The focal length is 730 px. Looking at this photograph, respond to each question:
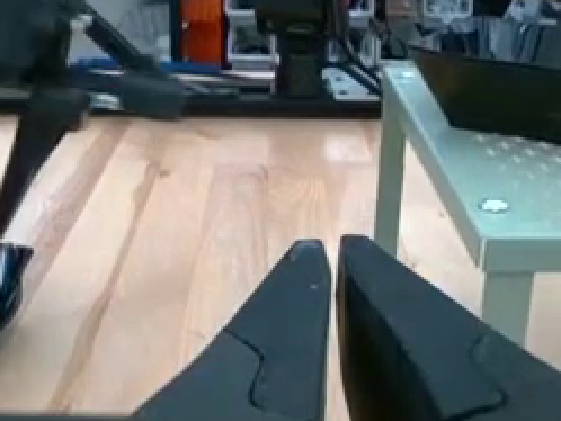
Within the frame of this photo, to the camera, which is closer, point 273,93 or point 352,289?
point 352,289

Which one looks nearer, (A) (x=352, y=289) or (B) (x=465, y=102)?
(A) (x=352, y=289)

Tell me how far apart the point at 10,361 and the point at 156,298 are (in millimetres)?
93

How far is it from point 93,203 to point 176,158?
0.11 m

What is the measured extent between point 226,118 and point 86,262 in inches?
12.32

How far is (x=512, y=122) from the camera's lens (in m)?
0.32

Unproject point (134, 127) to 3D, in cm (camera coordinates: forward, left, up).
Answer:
(73.1, 14.9, 8.5)

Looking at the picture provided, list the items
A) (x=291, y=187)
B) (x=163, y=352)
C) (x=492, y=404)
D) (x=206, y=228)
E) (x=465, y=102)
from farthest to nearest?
(x=291, y=187)
(x=206, y=228)
(x=163, y=352)
(x=465, y=102)
(x=492, y=404)

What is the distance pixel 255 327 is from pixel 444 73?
0.26 metres

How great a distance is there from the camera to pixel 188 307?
0.44 m

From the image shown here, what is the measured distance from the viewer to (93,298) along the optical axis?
1.449ft

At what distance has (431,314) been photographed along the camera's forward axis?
0.08 m

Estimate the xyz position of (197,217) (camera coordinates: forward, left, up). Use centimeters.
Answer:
(54.4, 6.2, -0.4)

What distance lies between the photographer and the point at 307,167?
637 millimetres

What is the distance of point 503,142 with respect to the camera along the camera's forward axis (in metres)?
0.31

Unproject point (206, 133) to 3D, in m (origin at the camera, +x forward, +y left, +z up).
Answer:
(0.711, 0.074, 0.076)

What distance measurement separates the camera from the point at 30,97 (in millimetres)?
348

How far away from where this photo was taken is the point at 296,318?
78mm

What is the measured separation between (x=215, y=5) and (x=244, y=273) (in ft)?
7.48

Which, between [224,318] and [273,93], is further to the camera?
[273,93]

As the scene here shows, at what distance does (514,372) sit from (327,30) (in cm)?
69.9

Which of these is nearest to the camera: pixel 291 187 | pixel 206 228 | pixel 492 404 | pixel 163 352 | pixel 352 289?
pixel 492 404

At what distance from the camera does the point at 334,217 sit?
0.55 metres
